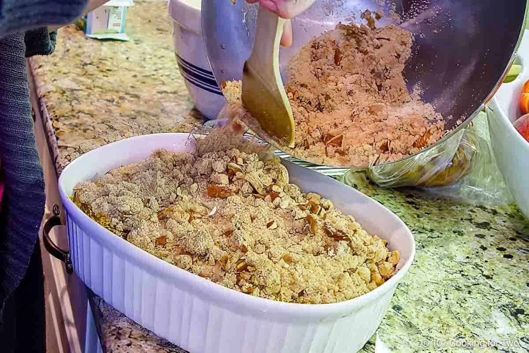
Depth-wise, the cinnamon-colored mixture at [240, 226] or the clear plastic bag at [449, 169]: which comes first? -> The cinnamon-colored mixture.
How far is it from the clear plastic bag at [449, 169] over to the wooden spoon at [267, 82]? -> 26.7cm.
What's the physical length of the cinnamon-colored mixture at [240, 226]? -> 28.2cm.
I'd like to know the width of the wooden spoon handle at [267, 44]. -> 2.2cm.
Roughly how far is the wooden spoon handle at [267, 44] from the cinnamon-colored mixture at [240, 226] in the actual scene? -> 15.8cm.
